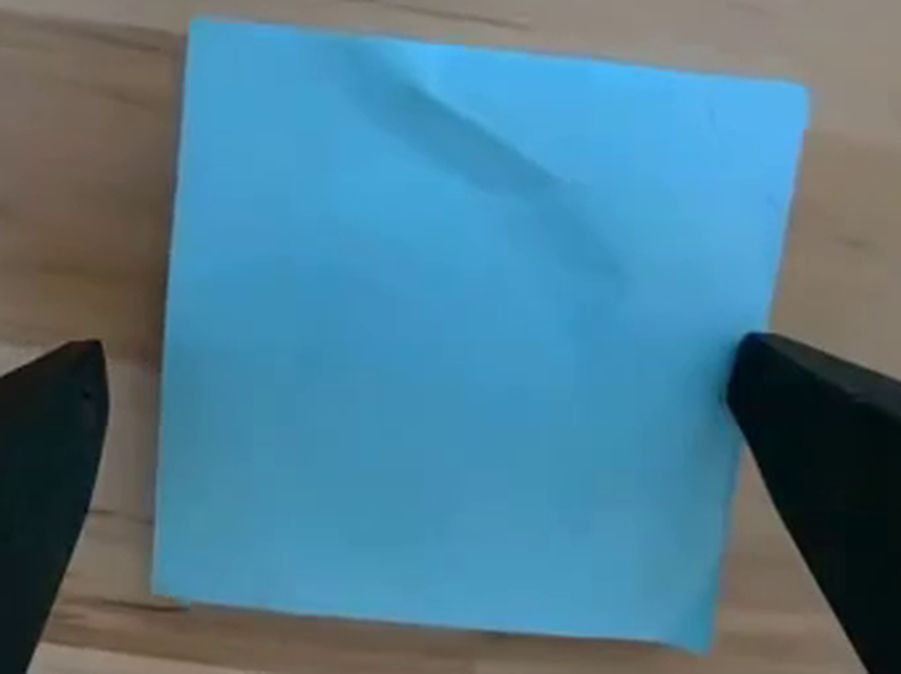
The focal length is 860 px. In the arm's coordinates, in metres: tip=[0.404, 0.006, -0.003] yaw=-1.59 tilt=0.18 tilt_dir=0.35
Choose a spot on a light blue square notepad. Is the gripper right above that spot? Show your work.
Light blue square notepad: at (482, 220)
Going straight down, the gripper lands at: (437, 375)
Error right in the picture ≈ 0.005 m
Error up in the picture ≈ 0.020 m
Picture right, in the arm's axes = (cos(yaw), sin(yaw)) = (cos(-1.59), sin(-1.59)) = (-0.019, -1.000)
Picture up, in the arm's axes = (-sin(yaw), cos(yaw)) = (1.000, -0.019)
Move = error right × picture right + error up × picture up = 0.005 × (-0.019, -1.000) + 0.020 × (1.000, -0.019) = (0.020, -0.005) m
New position = tip + move = (0.404, 0.006) + (0.020, -0.005) = (0.424, 0.001) m
Distance to move = √(0.020² + (-0.005)²) = 0.021 m
Lined up (within 0.02 m)? 0.021 ≥ 0.02, so no
